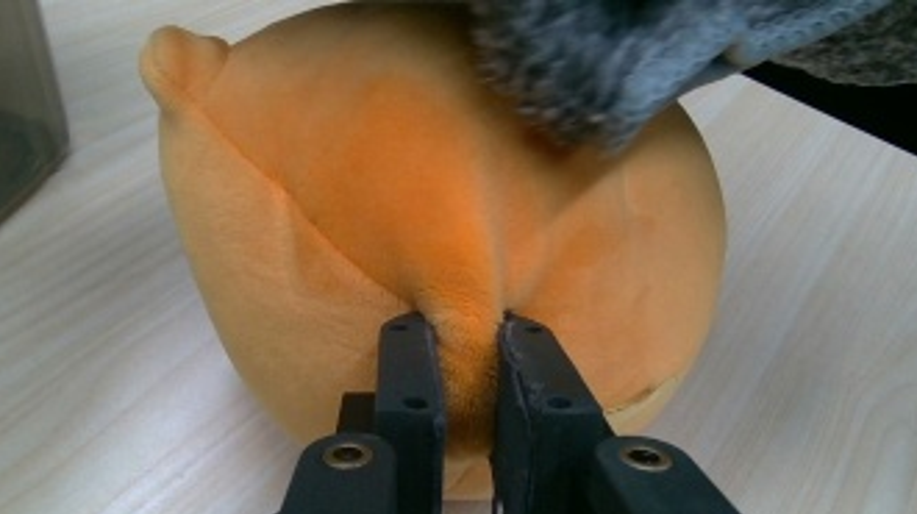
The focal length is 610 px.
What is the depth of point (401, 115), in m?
0.105
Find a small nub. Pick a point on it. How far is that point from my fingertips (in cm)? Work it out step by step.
Where the fingertips would meet: at (460, 373), depth: about 11.4 cm
Small nub: at (182, 62), depth: about 10.8 cm
Forward = object depth - fingertip depth = 10.8 - 11.4 = -0.6 cm
Right of the fingertips: about -5.0 cm
Down from the fingertips: about -5.6 cm
Total distance = sqrt(forward^2 + right^2 + down^2) = sqrt((-0.6)^2 + (-5.0)^2 + (-5.6)^2) = 7.5 cm
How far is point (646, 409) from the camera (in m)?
0.138
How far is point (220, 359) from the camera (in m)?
0.194
